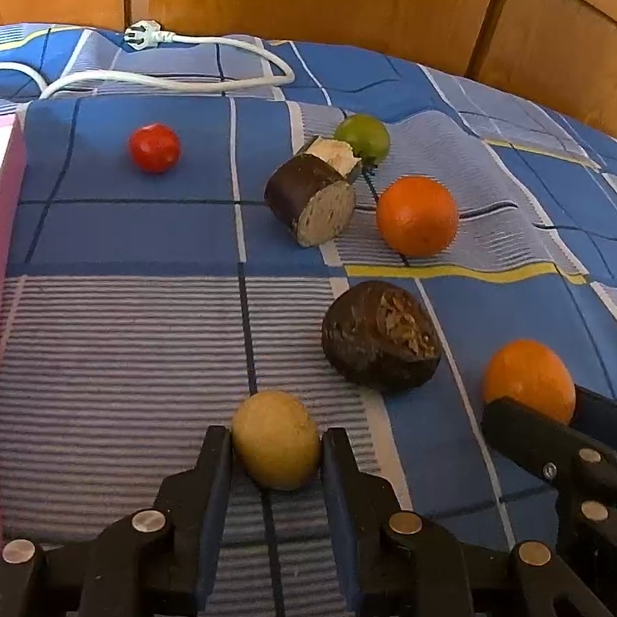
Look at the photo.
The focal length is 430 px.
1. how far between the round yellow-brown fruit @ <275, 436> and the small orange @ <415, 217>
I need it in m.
0.119 meters.
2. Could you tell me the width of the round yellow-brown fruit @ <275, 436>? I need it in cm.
2.2 centimeters.
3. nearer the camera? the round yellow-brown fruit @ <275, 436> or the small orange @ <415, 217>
The round yellow-brown fruit.
